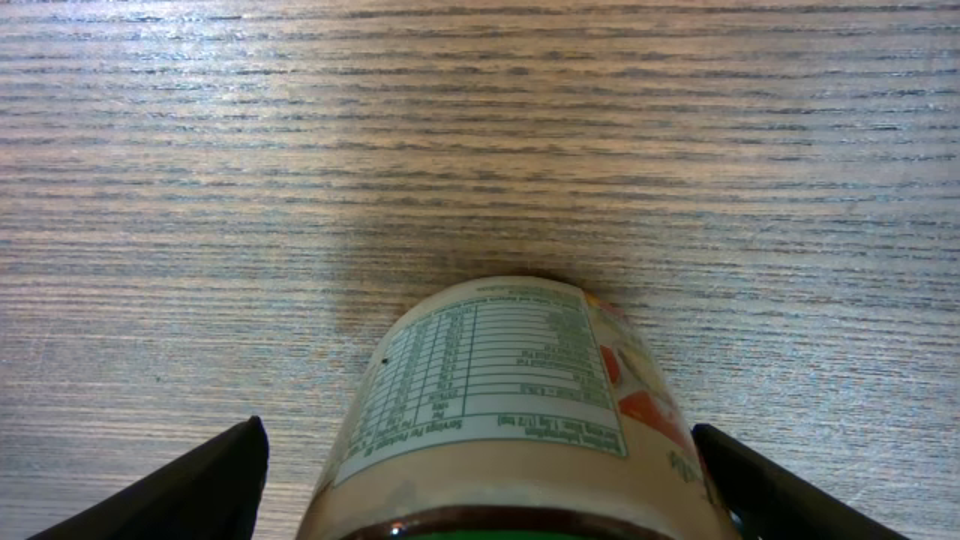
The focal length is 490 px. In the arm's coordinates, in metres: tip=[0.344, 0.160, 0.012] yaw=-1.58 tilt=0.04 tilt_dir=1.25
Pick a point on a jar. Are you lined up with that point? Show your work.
Jar: at (503, 405)
Where the gripper would land: (479, 374)
Offset right in the image ≈ 0.005 m
Offset up in the image ≈ 0.025 m (measured parallel to the ground, though from here the point appears below the landing spot)
Image right, in the arm's axes = (cos(yaw), sin(yaw)) = (cos(-1.58), sin(-1.58)) = (-0.009, -1.000)
Image up, in the arm's axes = (-sin(yaw), cos(yaw)) = (1.000, -0.009)
Move = offset right × image right + offset up × image up = 0.005 × (-0.009, -1.000) + 0.025 × (1.000, -0.009) = (0.025, -0.005) m
Target = tip + move = (0.344, 0.160) + (0.025, -0.005) = (0.369, 0.155) m
Distance to move = √(0.025² + (-0.005)²) = 0.025 m
Lined up (within 0.02 m)? 0.025 ≥ 0.02, so no
